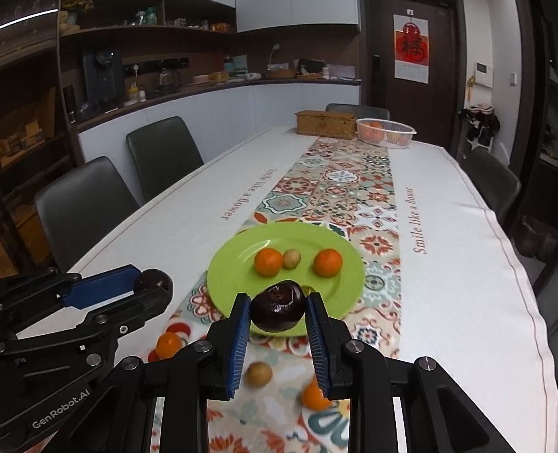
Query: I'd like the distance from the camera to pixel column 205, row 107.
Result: I'd estimate 139.9 centimetres.
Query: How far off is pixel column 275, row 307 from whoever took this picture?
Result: Around 11.1 centimetres.
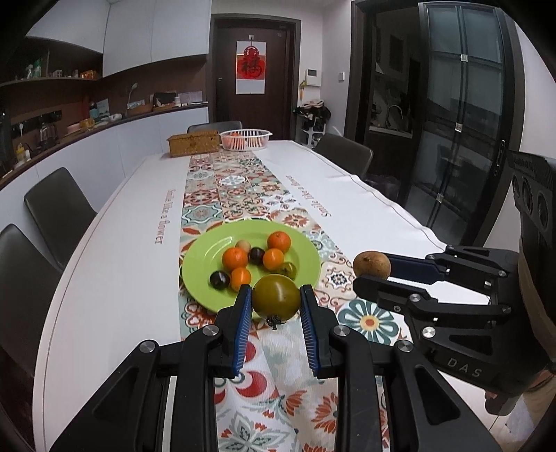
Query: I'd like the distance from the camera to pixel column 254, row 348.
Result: I'd estimate 23.5 centimetres.
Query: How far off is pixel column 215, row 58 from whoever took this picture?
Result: Around 161.8 centimetres.
